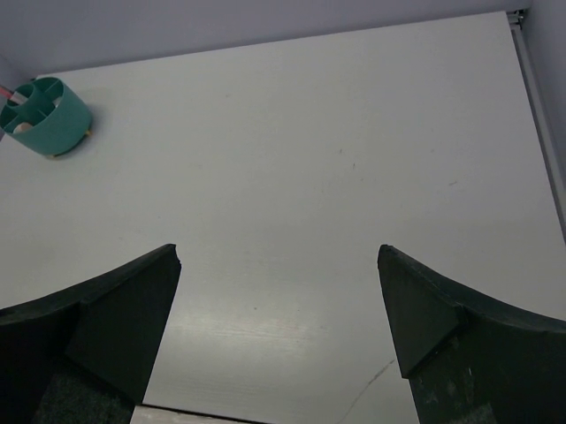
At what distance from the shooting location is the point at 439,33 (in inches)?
25.24

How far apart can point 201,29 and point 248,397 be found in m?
0.711

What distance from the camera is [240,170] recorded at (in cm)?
60.5

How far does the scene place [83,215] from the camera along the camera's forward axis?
25.36 inches

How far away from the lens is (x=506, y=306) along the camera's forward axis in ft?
0.272

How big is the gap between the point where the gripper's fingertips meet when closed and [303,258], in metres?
0.362

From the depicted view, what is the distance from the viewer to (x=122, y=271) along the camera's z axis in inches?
4.32

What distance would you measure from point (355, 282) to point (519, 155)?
0.302 metres

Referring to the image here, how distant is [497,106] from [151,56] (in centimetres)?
74.2

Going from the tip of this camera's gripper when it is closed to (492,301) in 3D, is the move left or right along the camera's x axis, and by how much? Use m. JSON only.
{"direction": "right", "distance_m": 0.056}

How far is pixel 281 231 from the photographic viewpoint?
533 millimetres

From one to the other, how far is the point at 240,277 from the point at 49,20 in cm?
73.5

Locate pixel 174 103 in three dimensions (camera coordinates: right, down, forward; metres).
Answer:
(-0.243, -0.222, 0.724)

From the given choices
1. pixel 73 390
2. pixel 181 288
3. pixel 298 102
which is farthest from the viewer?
pixel 298 102

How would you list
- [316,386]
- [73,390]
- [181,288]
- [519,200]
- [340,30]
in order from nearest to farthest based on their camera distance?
[73,390]
[316,386]
[519,200]
[181,288]
[340,30]

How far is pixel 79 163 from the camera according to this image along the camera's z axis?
2.327 feet

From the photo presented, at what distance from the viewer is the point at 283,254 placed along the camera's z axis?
20.29 inches

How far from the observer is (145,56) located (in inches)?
32.43

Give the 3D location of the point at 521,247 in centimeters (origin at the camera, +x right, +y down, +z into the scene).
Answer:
(29.7, 4.9, 44.3)

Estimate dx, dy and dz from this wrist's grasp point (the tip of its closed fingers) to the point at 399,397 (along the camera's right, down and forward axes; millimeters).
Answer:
(133, 202, 253)

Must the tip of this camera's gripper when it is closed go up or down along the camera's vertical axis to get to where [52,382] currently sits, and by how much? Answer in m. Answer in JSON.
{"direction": "down", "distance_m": 0.017}

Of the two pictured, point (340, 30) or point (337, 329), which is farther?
point (340, 30)

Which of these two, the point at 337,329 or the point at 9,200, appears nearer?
the point at 337,329

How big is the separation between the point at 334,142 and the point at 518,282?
0.331 m

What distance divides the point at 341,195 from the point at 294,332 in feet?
0.699

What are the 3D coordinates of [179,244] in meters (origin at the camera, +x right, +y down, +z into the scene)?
(-0.182, 0.057, 0.566)

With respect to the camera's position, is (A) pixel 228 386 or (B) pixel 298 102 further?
(B) pixel 298 102
